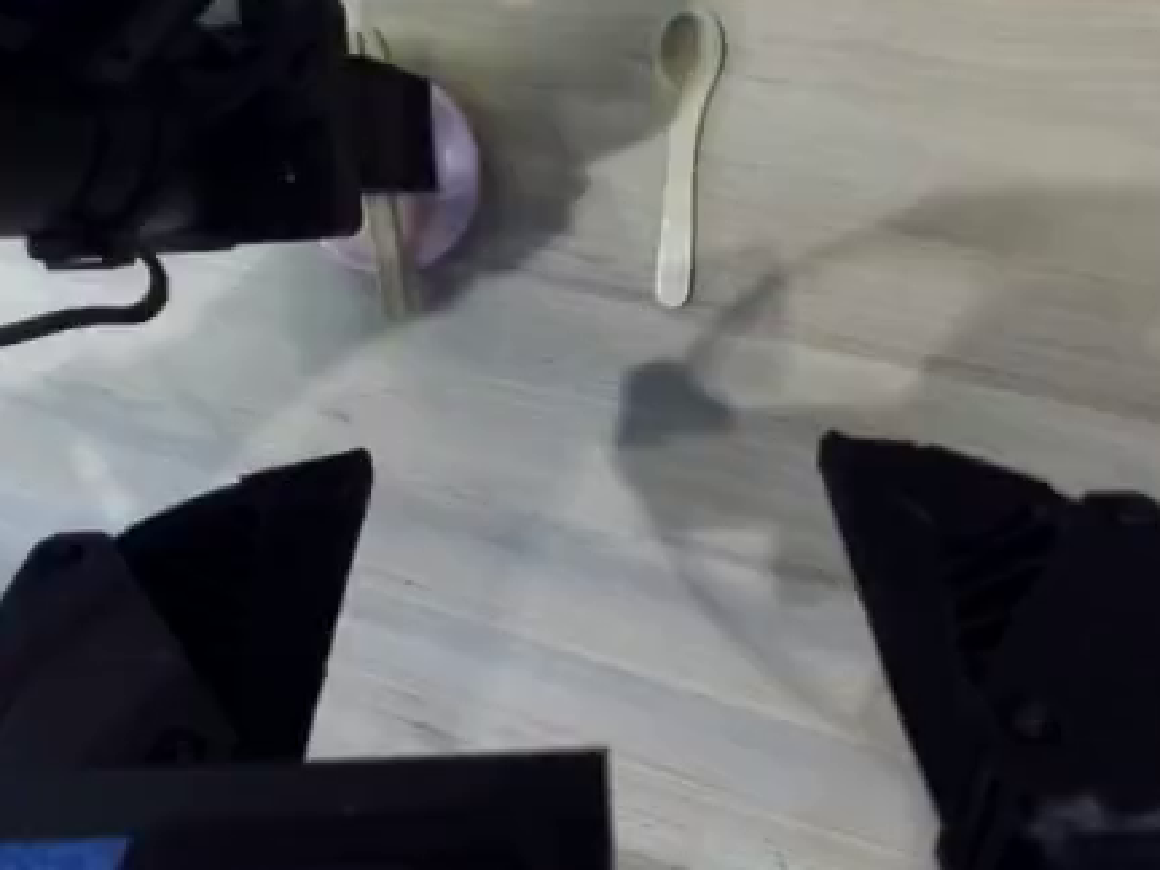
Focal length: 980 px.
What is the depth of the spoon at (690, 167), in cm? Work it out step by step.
Physical size ≈ 10.6 cm
Endpoints: (690, 12), (690, 299)
Size in the image = 299 - 12 = 287 px
Distance = focal length × physical size / size in the image = 980 × 10.6 / 287 = 36.2 cm
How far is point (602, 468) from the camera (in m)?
0.39
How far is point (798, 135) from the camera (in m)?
0.36
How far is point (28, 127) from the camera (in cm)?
19.6
